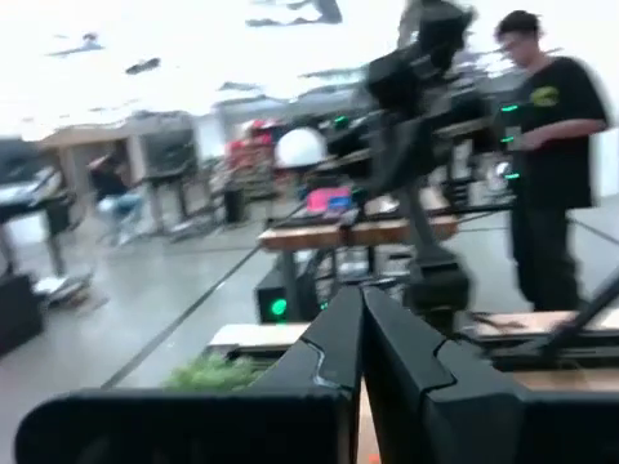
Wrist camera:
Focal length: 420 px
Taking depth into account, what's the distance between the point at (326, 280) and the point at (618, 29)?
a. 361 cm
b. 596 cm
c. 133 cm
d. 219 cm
a.
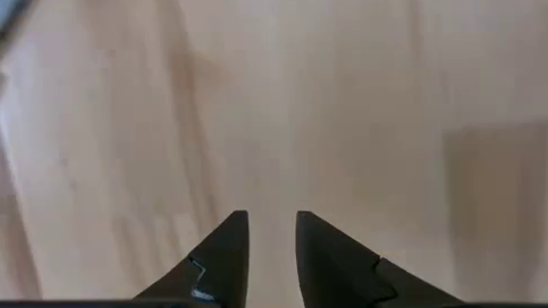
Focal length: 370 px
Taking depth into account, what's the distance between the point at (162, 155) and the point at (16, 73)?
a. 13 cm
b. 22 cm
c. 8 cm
c.
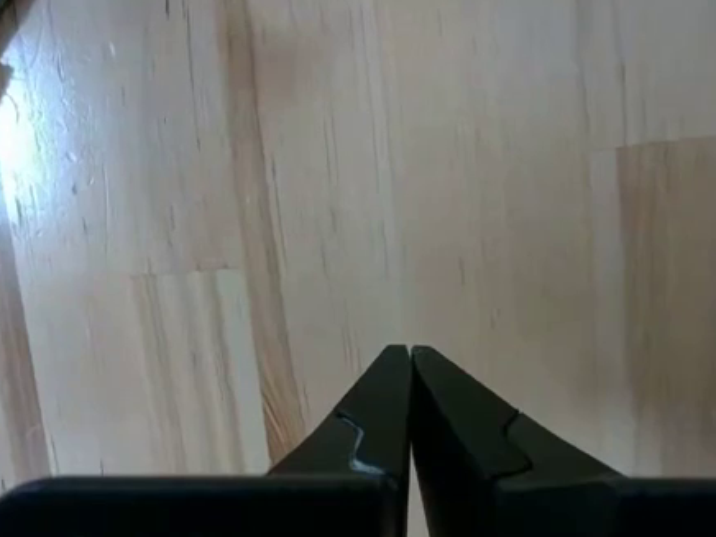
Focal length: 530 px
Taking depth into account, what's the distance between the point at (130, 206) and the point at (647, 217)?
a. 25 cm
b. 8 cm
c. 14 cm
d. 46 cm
c.
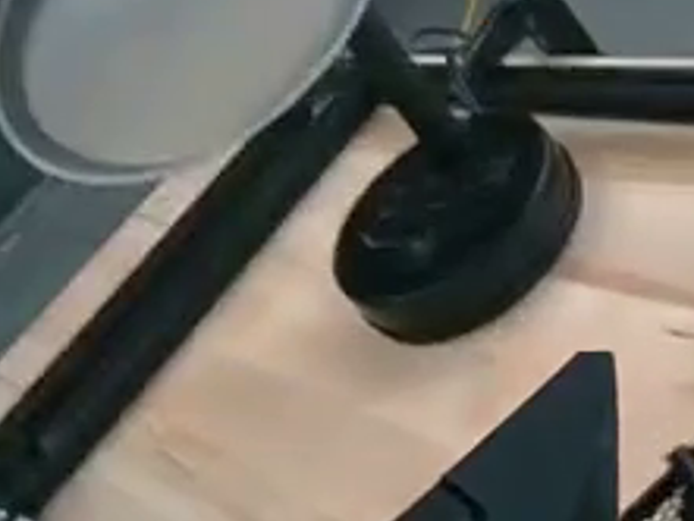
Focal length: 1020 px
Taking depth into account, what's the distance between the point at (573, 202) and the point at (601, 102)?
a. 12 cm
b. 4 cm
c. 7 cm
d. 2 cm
c.
